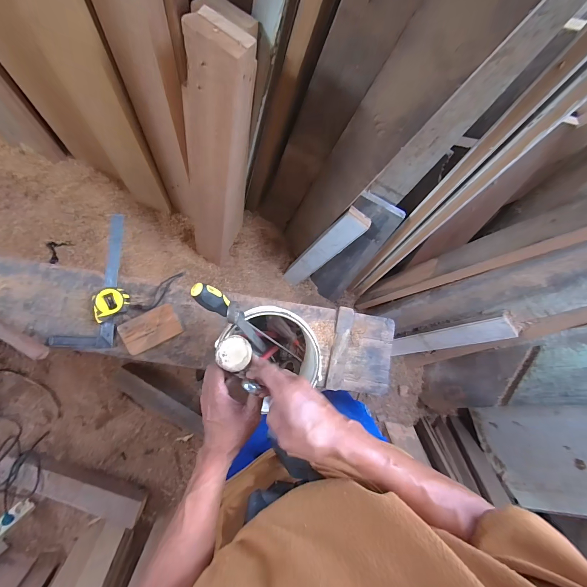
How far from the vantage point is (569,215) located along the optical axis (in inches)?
24.10

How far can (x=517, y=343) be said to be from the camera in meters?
0.925

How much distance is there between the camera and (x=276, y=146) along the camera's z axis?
30.23 inches

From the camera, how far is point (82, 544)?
44.11 inches

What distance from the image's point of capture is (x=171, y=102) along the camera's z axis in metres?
0.650

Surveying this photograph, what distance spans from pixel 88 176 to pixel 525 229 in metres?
1.209

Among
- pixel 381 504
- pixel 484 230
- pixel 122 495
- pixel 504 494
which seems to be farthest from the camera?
pixel 122 495

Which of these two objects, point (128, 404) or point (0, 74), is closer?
point (0, 74)

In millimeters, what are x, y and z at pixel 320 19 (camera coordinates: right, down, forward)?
(42, -437, 478)

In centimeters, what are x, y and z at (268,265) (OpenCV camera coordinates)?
(-9.8, -11.3, 118.7)

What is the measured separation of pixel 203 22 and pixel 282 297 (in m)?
0.892

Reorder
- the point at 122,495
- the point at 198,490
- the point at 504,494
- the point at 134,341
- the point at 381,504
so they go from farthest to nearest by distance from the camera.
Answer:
the point at 122,495 > the point at 504,494 > the point at 134,341 > the point at 198,490 > the point at 381,504

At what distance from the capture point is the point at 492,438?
1.152 metres

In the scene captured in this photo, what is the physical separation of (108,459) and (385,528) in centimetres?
134.1

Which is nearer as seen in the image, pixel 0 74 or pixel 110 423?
pixel 0 74

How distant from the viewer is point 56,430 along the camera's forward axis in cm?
121.4

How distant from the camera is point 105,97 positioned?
0.653m

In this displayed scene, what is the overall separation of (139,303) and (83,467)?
0.973m

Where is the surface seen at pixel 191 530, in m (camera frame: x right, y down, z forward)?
(-0.125, 0.291, 0.368)

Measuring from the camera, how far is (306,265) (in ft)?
3.498

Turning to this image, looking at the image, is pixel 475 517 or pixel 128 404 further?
pixel 128 404

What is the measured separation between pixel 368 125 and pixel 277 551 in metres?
0.656

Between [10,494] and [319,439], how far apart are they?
4.956 feet
